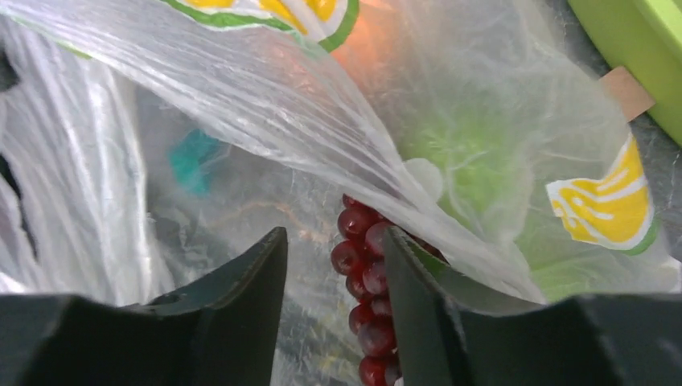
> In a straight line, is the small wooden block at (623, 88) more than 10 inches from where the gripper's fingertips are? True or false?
False.
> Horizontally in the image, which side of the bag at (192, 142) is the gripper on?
right
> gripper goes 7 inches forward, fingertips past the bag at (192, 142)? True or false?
True.
